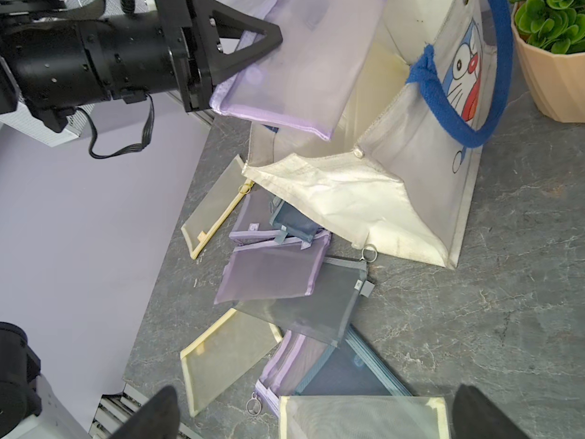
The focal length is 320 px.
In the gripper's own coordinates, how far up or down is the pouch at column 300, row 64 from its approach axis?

up 83 mm

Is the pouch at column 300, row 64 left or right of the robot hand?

left

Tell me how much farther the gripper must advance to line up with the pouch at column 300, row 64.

approximately 231 mm

